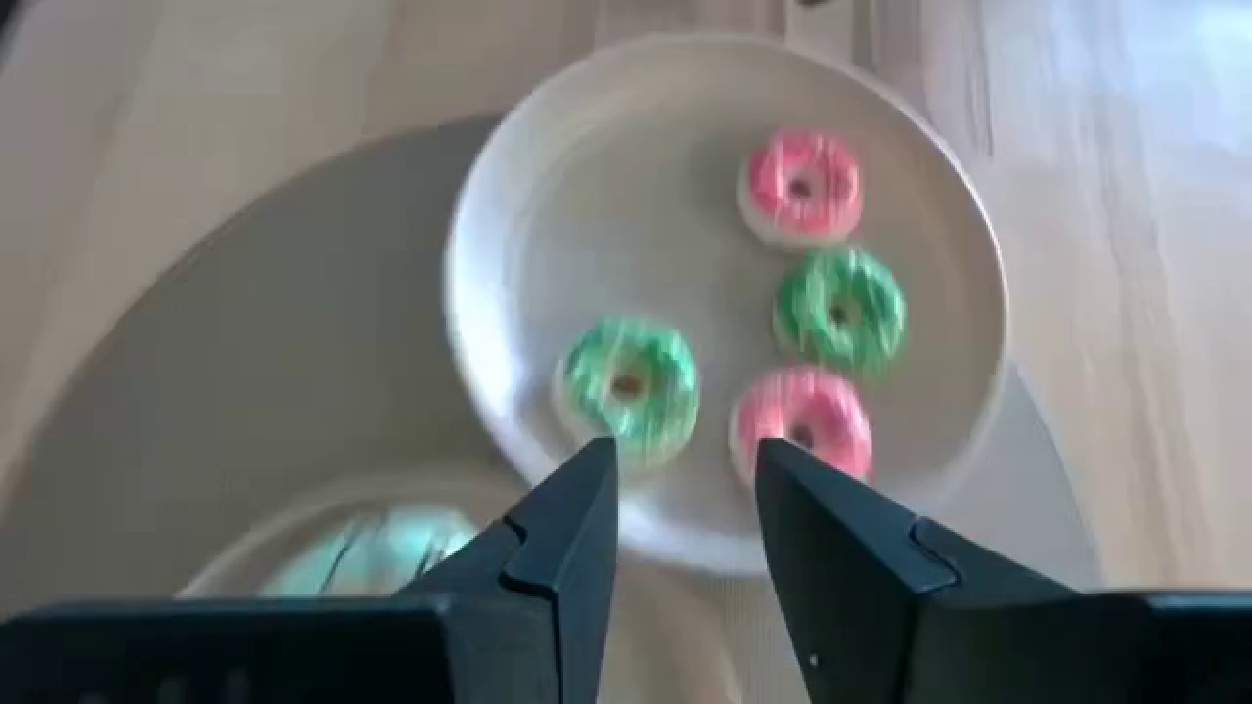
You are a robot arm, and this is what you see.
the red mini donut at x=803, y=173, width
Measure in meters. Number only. 0.043
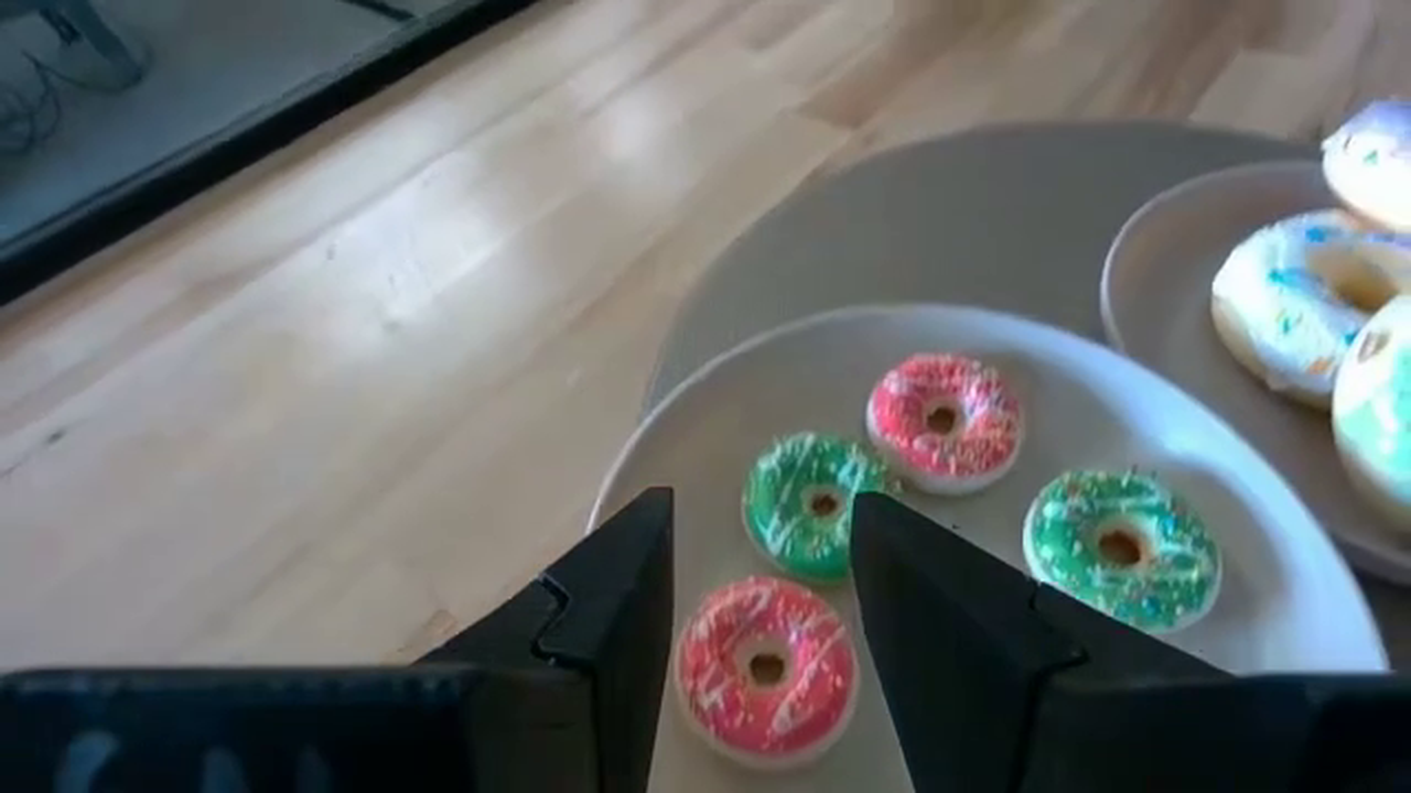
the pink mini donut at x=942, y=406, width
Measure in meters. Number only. 0.048
